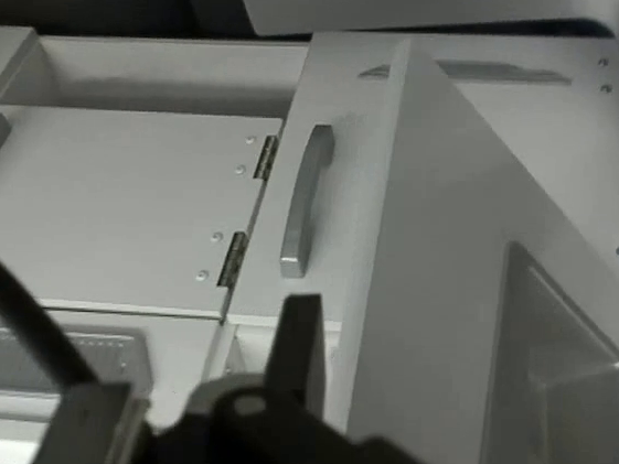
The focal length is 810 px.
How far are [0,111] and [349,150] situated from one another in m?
0.27

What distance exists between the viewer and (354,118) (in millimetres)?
583

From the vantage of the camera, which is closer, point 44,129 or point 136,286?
point 136,286

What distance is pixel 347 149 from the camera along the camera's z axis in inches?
22.31

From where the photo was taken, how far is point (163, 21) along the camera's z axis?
78.0 centimetres

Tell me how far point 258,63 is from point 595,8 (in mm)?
301

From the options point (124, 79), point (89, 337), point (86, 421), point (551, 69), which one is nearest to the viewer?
point (86, 421)

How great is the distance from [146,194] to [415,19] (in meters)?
0.22

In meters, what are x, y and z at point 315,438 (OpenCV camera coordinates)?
(0.001, 0.027, 0.105)

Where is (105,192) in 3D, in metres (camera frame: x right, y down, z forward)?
(-0.137, -0.027, 0.573)

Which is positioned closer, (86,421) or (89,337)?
(86,421)

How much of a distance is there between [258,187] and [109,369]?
16.0cm

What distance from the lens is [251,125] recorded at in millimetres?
606

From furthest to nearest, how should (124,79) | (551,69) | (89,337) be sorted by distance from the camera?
(124,79), (551,69), (89,337)

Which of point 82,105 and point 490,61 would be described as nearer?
point 490,61

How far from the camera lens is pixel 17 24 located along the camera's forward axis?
0.77 m

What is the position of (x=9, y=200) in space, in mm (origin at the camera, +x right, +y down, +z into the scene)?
(-201, -21, 577)

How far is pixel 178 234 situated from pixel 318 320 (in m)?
0.40

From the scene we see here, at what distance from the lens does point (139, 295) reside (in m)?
0.50

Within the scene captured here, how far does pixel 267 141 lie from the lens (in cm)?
59.0

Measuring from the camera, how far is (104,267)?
521 mm

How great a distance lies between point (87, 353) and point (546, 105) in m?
0.35

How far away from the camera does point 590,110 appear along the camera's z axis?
56.5cm
